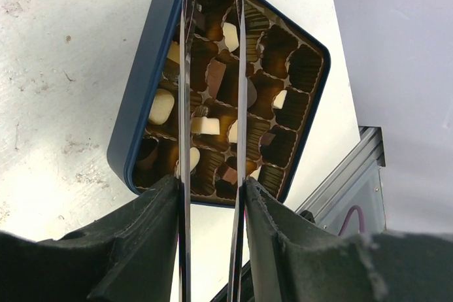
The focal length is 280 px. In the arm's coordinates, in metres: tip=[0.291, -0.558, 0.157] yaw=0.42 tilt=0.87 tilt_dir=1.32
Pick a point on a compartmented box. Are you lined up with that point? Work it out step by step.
Compartmented box: pixel (287, 57)
Going straight down, the gripper lands at: (139, 144)
Offset right in the picture ≈ 0.154 m
Offset up in the picture ≈ 0.075 m
Picture right, in the arm's axes = (cos(yaw), sin(yaw)) = (cos(0.42), sin(0.42)) = (0.913, 0.408)
Picture up, in the arm's axes = (-sin(yaw), cos(yaw)) = (-0.408, 0.913)
Move = offset right * picture right + offset up * picture up = 0.154 * (0.913, 0.408) + 0.075 * (-0.408, 0.913) = (0.110, 0.131) m
New position = tip + move = (0.291, -0.558) + (0.110, 0.131) = (0.401, -0.427) m
Distance to move = sqrt(0.110^2 + 0.131^2) = 0.171 m
Lined up (within 0.02 m)? 0.171 >= 0.02, so no
